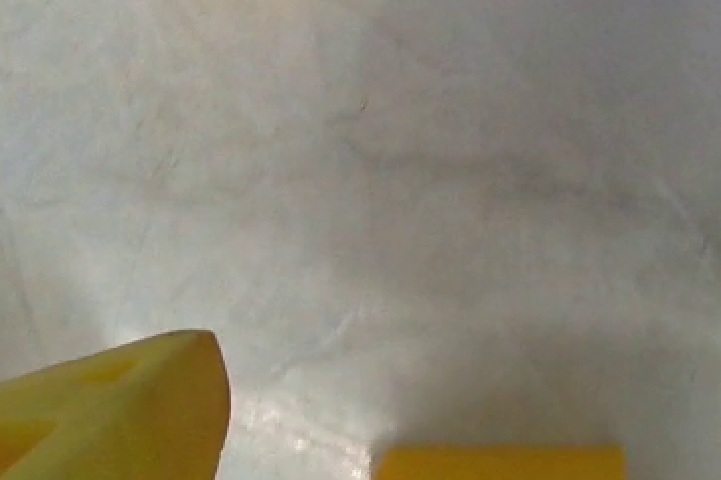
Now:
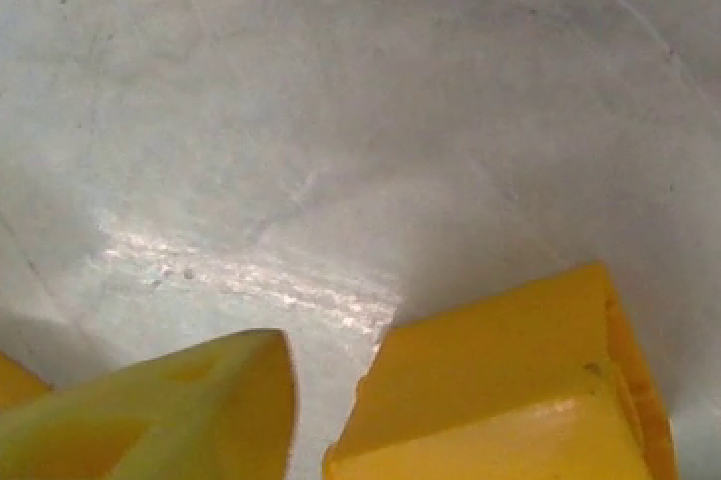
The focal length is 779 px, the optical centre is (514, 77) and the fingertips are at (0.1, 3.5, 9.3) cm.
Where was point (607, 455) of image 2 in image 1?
out of view
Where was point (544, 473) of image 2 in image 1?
out of view
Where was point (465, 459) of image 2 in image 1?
out of view
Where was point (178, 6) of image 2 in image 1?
[246, 143]
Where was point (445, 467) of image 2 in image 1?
out of view
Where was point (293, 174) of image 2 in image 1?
[327, 318]
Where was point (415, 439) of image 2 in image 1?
out of view
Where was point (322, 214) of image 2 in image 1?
[350, 360]
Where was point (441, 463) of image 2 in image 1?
out of view
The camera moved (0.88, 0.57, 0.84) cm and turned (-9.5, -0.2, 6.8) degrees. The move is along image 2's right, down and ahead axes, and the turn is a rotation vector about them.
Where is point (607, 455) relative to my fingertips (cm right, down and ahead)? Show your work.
In image 1: out of view, so can't triangulate
Depth by eye ≈ 9.4 cm
Right of the camera = (x - centre x) · depth / focal length = (607 - 514) · 9.4 / 779 = 1.1 cm
Down from the camera = (y - centre y) · depth / focal length = (455 - 77) · 9.4 / 779 = 4.6 cm
From the fingertips = (right, down, depth) - fingertips = (1.1, 4.6, 9.4) - (0.1, 3.5, 9.3) = (1.0, 1.1, 0.1) cm
Between the fingers? maybe
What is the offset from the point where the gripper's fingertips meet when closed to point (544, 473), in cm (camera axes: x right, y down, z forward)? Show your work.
In image 1: out of view, so can't triangulate
Depth by eye ≈ 9.5 cm
Right of the camera = (x - centre x) · depth / focal length = (544 - 514) · 9.5 / 779 = 0.4 cm
Down from the camera = (y - centre y) · depth / focal length = (473 - 77) · 9.5 / 779 = 4.8 cm
From the fingertips = (right, down, depth) - fingertips = (0.4, 4.8, 9.5) - (0.1, 3.5, 9.3) = (0.3, 1.3, 0.2) cm
Between the fingers? maybe
